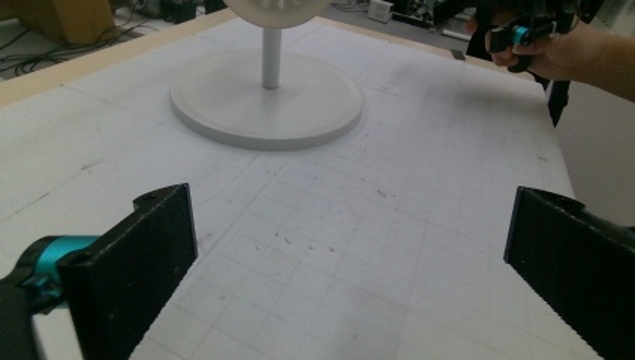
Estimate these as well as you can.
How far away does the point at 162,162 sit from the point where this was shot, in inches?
Looks like 10.3 in.

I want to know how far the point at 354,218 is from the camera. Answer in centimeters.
About 24.4 cm from the camera.

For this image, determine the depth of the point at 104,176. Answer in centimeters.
24.3 cm, roughly.

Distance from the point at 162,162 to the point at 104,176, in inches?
My estimate is 1.6 in.

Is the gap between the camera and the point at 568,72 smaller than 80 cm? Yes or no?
Yes

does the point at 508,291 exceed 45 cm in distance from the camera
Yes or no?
No

